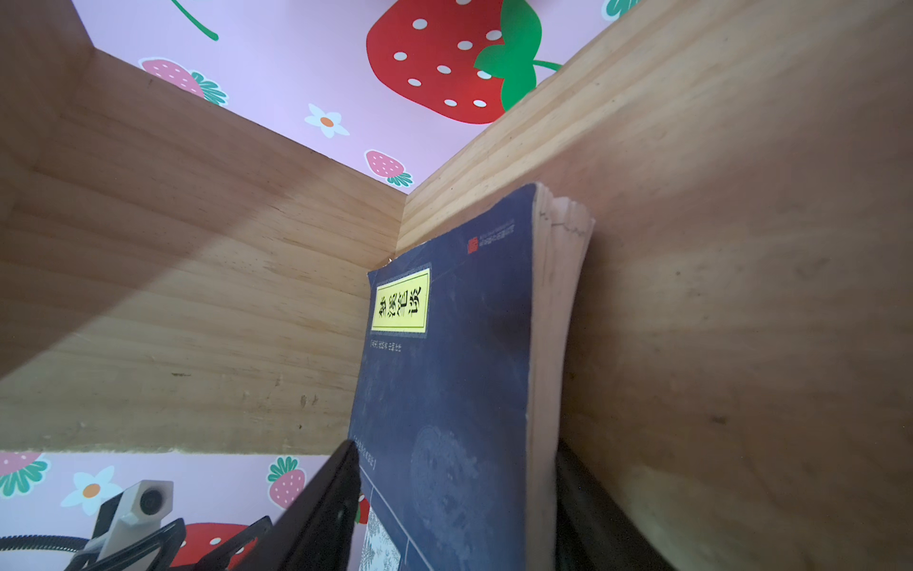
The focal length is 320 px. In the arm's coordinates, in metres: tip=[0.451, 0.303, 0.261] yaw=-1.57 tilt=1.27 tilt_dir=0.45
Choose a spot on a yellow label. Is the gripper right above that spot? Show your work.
Yellow label: at (402, 302)
Going straight down, the gripper lands at: (466, 463)
Error right in the image ~ -0.059 m
Error up in the image ~ 0.079 m
Image right, in the arm's axes = (cos(yaw), sin(yaw)) = (cos(-1.57), sin(-1.57)) = (0.001, -1.000)
Image up, in the arm's axes = (-sin(yaw), cos(yaw)) = (1.000, 0.001)
Move = error right * image right + error up * image up = -0.059 * (0.001, -1.000) + 0.079 * (1.000, 0.001) = (0.079, 0.059) m
New position = tip + move = (0.451, 0.303) + (0.079, 0.059) = (0.530, 0.362) m
Distance to move = sqrt(0.079**2 + 0.059**2) = 0.099 m
Lined up (within 0.02 m)? 0.099 >= 0.02, so no
